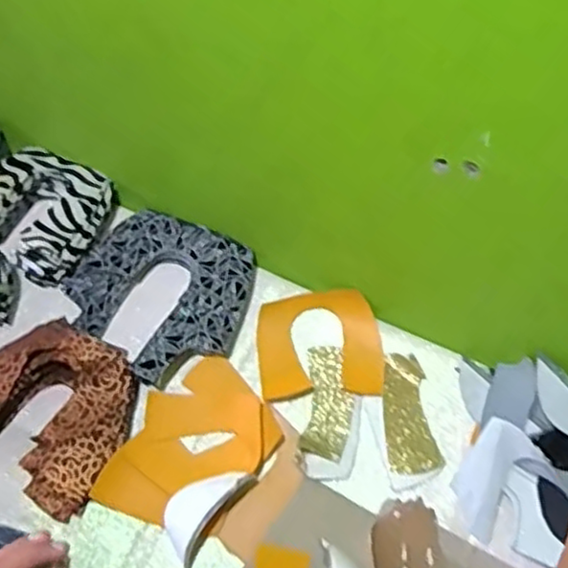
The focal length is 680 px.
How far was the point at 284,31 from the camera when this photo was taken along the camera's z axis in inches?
20.07

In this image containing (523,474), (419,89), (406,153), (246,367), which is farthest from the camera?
(246,367)

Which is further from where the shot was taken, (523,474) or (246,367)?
(246,367)

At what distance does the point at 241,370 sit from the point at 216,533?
16.0 centimetres

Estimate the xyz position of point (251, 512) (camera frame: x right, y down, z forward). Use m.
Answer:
(-0.028, 0.210, 0.658)

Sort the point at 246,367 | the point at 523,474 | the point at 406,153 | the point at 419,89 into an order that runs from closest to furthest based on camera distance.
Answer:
the point at 419,89 < the point at 406,153 < the point at 523,474 < the point at 246,367

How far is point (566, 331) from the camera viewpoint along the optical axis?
2.053 feet

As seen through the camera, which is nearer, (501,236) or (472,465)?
(501,236)

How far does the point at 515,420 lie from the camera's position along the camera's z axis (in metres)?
0.690

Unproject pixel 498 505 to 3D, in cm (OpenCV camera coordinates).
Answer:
(20.4, 20.7, 65.5)

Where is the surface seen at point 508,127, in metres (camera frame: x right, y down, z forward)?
(0.161, -0.112, 0.467)

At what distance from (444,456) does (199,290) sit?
12.16 inches

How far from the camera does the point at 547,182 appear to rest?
499 millimetres

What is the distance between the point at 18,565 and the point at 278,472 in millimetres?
266

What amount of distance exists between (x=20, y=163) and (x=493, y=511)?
2.148ft

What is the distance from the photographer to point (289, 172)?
25.63 inches

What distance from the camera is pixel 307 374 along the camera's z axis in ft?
2.367

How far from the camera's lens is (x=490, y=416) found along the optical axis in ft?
2.277

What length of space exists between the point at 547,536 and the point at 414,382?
186 mm

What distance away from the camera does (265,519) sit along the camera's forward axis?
2.146 feet

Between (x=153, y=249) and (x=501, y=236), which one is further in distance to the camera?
(x=153, y=249)

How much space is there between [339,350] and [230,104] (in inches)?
11.49

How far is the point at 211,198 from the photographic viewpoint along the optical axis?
78.7 cm
